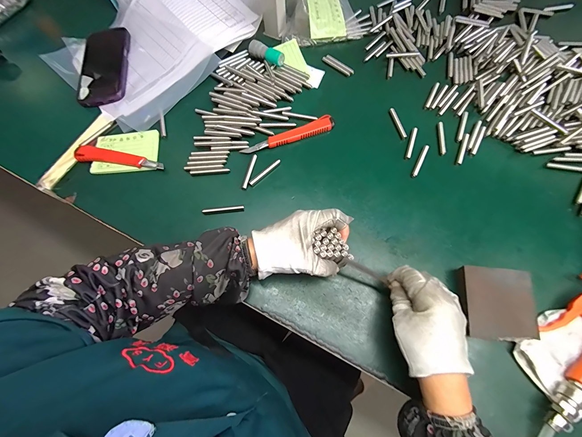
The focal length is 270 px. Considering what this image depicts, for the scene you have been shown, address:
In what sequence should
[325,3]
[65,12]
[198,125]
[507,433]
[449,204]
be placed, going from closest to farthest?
1. [507,433]
2. [449,204]
3. [198,125]
4. [325,3]
5. [65,12]

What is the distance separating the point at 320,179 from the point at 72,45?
20.54 inches

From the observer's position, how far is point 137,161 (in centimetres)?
41.4

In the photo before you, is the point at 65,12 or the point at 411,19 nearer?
the point at 411,19

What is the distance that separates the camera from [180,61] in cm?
47.0

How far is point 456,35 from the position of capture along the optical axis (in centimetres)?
49.6

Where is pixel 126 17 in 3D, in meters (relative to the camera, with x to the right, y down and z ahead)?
(-0.320, -0.391, 0.528)

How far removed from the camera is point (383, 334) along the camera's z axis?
329 millimetres

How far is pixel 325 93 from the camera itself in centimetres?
46.2

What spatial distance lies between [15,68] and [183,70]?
361 millimetres

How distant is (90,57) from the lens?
50.3 centimetres

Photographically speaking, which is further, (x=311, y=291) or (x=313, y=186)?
(x=313, y=186)

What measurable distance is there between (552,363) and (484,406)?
0.093 m

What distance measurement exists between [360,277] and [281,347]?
259mm

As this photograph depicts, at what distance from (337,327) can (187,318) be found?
11.19 inches

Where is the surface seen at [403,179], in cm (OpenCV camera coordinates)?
(16.7, -5.8, 40.3)

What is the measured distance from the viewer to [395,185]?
0.399 metres

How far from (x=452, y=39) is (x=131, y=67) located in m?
0.582

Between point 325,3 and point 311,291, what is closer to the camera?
point 311,291

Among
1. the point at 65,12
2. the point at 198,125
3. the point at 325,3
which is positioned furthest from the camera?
the point at 65,12

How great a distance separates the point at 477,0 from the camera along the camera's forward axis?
0.536 metres

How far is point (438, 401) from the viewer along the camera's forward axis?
0.241 m

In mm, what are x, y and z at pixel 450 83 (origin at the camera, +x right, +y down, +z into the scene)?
(273, -231, 463)
